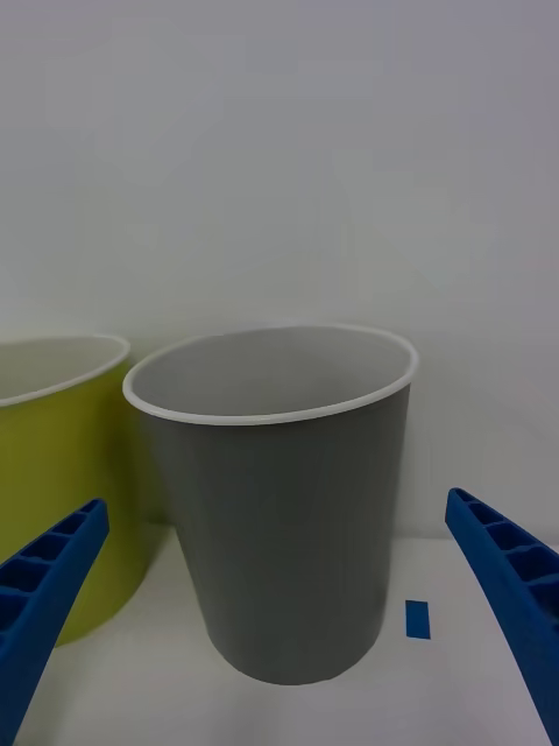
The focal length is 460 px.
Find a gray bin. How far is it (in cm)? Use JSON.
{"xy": [287, 501], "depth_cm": 26.3}
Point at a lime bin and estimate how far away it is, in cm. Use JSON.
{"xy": [70, 465], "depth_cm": 33.8}
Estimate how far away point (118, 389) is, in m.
0.37
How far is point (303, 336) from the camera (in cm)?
40.9
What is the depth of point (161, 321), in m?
0.44
